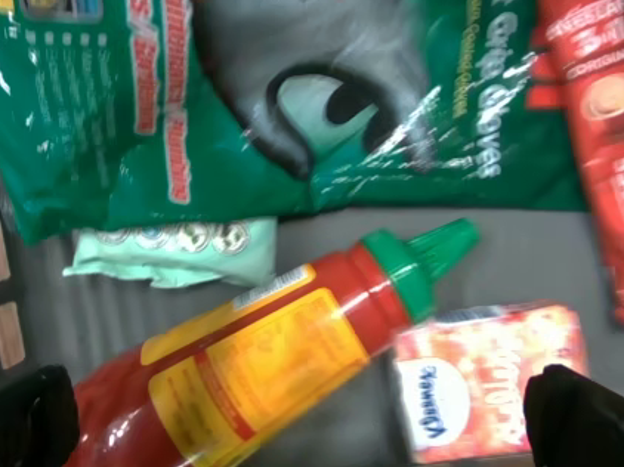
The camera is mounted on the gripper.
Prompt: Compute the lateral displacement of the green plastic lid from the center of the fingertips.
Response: 0.041 m right

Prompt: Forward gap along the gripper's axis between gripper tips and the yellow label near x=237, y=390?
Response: about 0.051 m

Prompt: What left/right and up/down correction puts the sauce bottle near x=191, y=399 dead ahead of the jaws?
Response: 0.039 m left, then 0.054 m down

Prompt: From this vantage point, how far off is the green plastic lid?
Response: about 0.180 m

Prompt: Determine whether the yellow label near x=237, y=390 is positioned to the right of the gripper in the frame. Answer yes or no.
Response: no

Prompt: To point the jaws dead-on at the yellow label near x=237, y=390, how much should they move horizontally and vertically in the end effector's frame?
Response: 0.024 m left, then 0.052 m down

